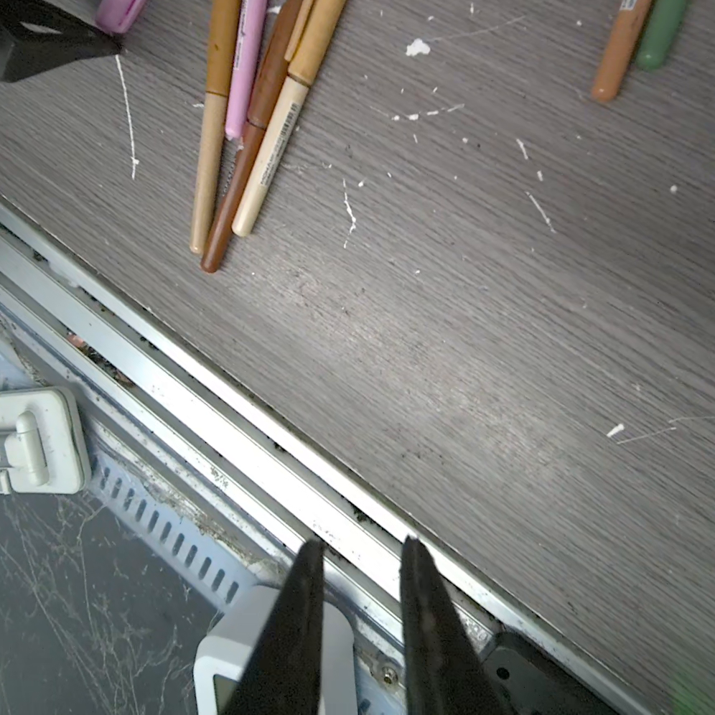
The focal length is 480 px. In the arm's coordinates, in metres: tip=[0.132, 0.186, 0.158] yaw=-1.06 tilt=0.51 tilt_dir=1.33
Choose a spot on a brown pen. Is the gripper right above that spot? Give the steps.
Brown pen: pixel (269, 79)
Spot straight below the gripper: (480, 362)
Gap right in the image: about -0.103 m
Gap up in the image: about 0.129 m
Image right, in the arm's axes = (cos(yaw), sin(yaw)) = (cos(-1.06), sin(-1.06)) = (0.489, -0.872)
Image up, in the arm's axes = (-sin(yaw), cos(yaw)) = (0.872, 0.489)
Move = gap right * image right + gap up * image up = -0.103 * (0.489, -0.872) + 0.129 * (0.872, 0.489) = (0.062, 0.153) m
Target = tip + move = (0.132, 0.186) + (0.062, 0.153) = (0.194, 0.339) m
Distance to move = sqrt(0.062^2 + 0.153^2) = 0.165 m
Lined up (within 0.02 m)? 0.165 >= 0.02, so no
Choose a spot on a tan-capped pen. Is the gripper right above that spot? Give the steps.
Tan-capped pen: pixel (614, 73)
Spot straight below the gripper: (480, 362)
Gap right in the image: about 0.051 m
Gap up in the image: about 0.117 m
Image right, in the arm's axes = (cos(yaw), sin(yaw)) = (cos(-1.06), sin(-1.06)) = (0.489, -0.872)
Image up, in the arm's axes = (-sin(yaw), cos(yaw)) = (0.872, 0.489)
Move = gap right * image right + gap up * image up = 0.051 * (0.489, -0.872) + 0.117 * (0.872, 0.489) = (0.127, 0.013) m
Target = tip + move = (0.132, 0.186) + (0.127, 0.013) = (0.259, 0.199) m
Distance to move = sqrt(0.127^2 + 0.013^2) = 0.128 m
Lined up (within 0.02 m)? 0.128 >= 0.02, so no
